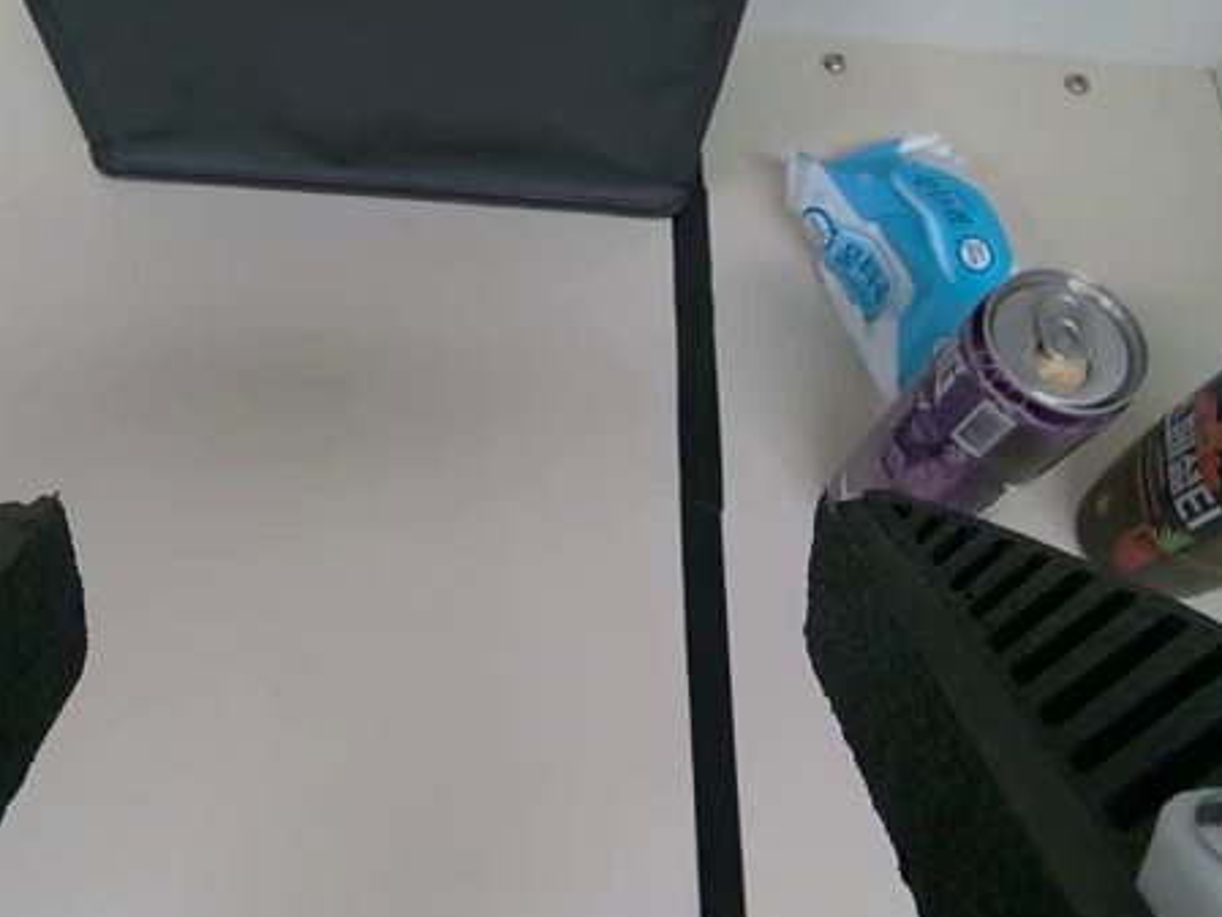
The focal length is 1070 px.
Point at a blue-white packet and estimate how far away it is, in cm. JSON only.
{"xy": [910, 240], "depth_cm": 46.9}
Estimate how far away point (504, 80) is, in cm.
46.1
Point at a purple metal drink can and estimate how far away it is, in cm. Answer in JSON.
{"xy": [1043, 363], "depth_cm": 33.9}
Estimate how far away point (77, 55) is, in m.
0.454
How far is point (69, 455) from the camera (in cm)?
46.2
